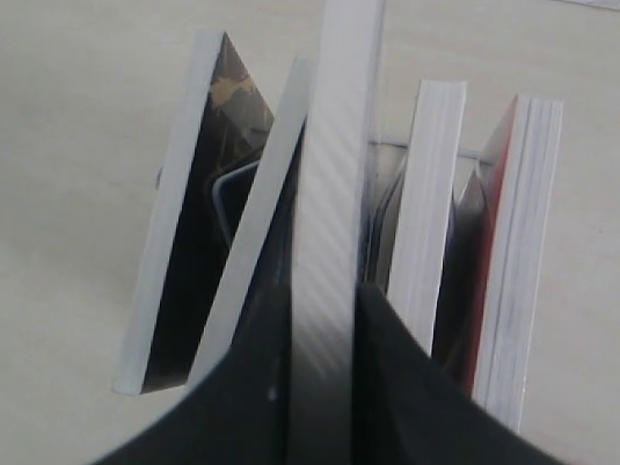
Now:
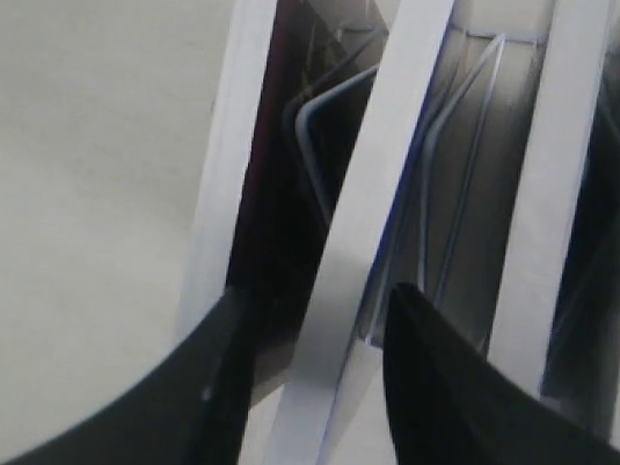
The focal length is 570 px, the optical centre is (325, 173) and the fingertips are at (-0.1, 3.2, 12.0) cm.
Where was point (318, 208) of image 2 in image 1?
[226, 248]
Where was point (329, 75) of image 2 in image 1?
[237, 161]
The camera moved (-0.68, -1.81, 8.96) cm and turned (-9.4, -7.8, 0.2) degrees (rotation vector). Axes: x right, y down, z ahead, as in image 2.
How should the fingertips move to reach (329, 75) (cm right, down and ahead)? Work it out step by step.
Same point in image 1: (237, 161)
Lens distortion: small
Corrected for the turn = (237, 161) rotated by (9.4, 7.8, -0.2) degrees = (314, 67)
Disparity in x = 314 - 329 = -15 px
Pixels from centre = 314 - 325 = -11 px
Depth = (focal length * move right - pixels from centre * move ahead) / disparity = (570 * (-0.68) - (-11) * 8.96) / (-15) = (-387.6 - (-98.56)) / (-15) = -289.04 / (-15) = 19.3 cm
Right of the camera = (x - centre x) * depth / focal length = (329 - 325) * 19.3 / 570 = 0.1 cm
Down from the camera = (y - centre y) * depth / focal length = (75 - 173) * 19.3 / 570 = -3.3 cm
Offset = (right, down, depth) - fingertips = (0.1, -3.3, 19.3) - (-0.1, 3.2, 12.0) = (0.2, -6.5, 7.3) cm
Would closing now pinch that exact spot? no
